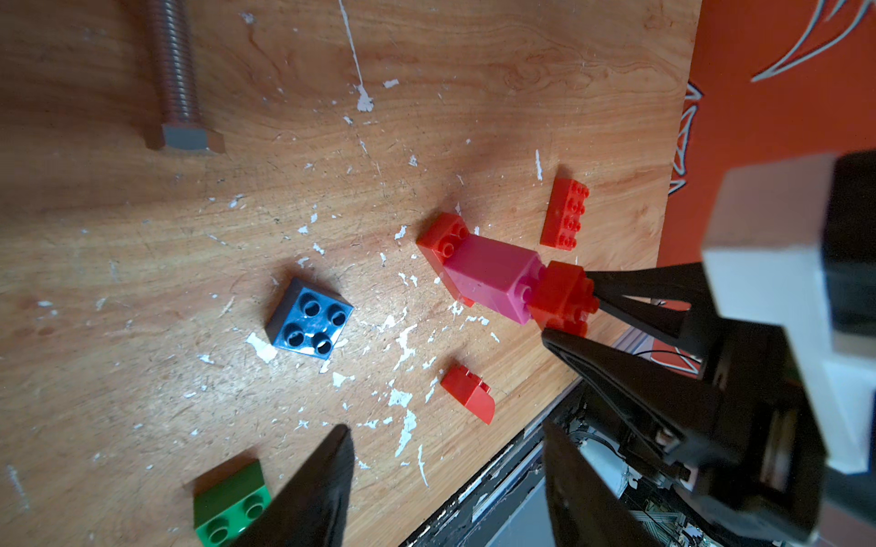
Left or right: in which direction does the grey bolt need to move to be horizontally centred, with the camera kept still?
right

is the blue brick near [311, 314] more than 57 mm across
no

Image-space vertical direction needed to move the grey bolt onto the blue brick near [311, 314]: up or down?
down

